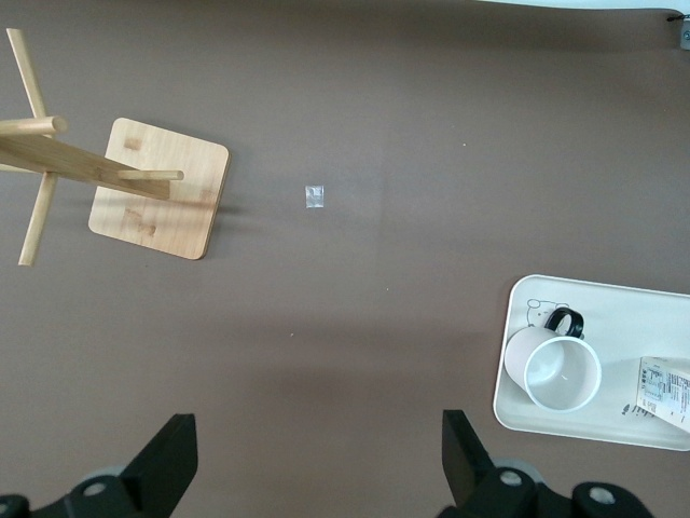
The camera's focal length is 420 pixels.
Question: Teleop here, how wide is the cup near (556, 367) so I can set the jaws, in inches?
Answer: My estimate is 3.7 inches.

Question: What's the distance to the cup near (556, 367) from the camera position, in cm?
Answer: 58.2 centimeters.

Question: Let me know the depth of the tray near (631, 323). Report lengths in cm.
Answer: Somewhere near 58.1 centimeters.

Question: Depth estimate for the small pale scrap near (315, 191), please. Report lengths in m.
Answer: Estimated at 0.573 meters.

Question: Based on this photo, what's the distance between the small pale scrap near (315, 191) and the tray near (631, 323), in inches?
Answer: That's roughly 18.8 inches.

